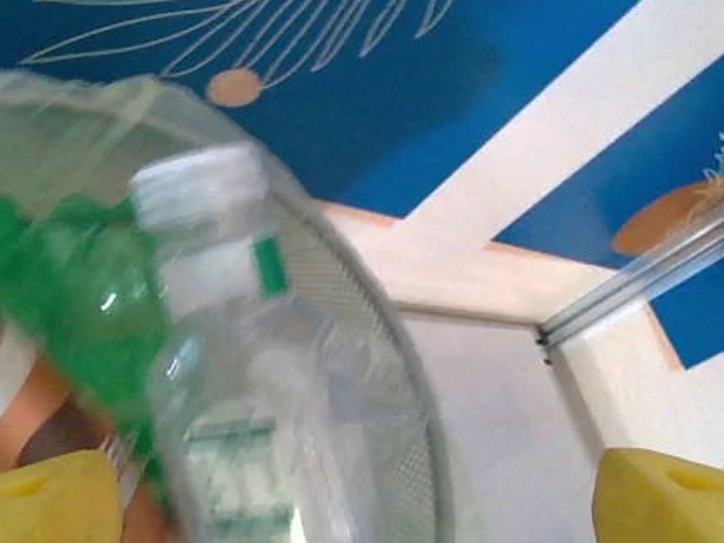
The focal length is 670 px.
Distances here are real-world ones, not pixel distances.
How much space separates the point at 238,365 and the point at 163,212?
0.051 metres

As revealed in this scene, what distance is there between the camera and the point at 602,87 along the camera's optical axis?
1.777ft

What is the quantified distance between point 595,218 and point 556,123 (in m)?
0.199

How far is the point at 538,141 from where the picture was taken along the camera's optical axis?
1.917ft

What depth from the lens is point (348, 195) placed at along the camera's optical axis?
582mm

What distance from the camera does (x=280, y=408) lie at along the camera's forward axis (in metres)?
0.200

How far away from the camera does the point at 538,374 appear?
864 mm

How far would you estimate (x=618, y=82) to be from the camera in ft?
1.772

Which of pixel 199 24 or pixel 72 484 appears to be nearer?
pixel 72 484

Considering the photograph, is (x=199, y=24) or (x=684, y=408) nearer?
(x=199, y=24)

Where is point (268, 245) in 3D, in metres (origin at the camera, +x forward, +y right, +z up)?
(0.208, -0.029, 0.008)

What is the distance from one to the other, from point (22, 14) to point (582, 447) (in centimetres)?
75.9

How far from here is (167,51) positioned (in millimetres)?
403

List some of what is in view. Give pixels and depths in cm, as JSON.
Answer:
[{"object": "white cap", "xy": [200, 184], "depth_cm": 19.6}]

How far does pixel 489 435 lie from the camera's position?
2.443 ft

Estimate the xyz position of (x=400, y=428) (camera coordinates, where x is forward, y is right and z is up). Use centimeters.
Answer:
(27.7, 1.6, -6.4)

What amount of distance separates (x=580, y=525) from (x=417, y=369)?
1.859ft

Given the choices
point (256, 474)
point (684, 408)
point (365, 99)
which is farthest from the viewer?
point (684, 408)
